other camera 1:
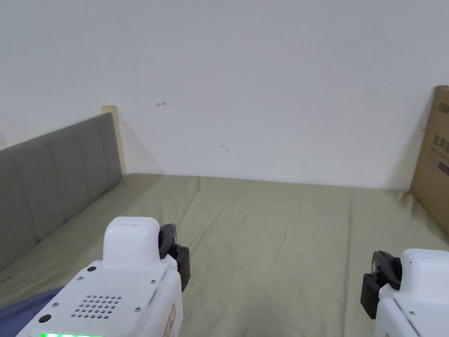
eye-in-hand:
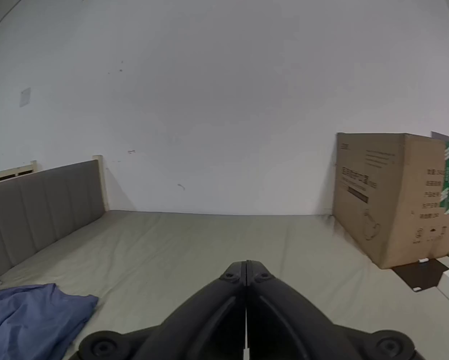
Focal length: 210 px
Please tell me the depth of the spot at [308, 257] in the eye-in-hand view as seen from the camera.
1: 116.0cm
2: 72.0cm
2
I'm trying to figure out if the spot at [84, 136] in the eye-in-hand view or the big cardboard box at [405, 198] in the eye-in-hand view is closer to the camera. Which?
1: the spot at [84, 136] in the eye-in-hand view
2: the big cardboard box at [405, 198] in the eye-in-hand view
2
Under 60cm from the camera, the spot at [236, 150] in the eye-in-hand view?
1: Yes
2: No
2
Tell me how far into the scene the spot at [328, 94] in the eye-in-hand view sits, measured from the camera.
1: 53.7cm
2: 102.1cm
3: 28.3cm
2
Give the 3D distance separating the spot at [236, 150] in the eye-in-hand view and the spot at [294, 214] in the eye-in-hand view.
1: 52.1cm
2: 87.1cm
1
